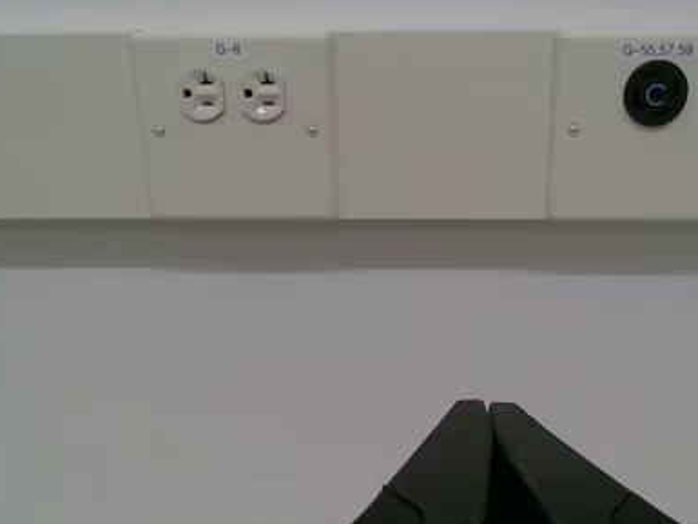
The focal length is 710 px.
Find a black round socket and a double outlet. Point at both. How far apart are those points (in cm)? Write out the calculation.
Black round socket: at (655, 89), depth ~ 38.9 cm
Double outlet: at (203, 89), depth ~ 39.0 cm
Gap across the image ~ 25.0 cm
Depth gap = 39.0 - 38.9 = 0.1 cm
Total distance = sqrt(gap across the image**2 + depth gap**2) = sqrt(25.0**2 + 0.1**2) = 25.0 cm
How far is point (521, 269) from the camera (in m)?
0.459
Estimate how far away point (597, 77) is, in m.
0.390
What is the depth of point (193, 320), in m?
0.473
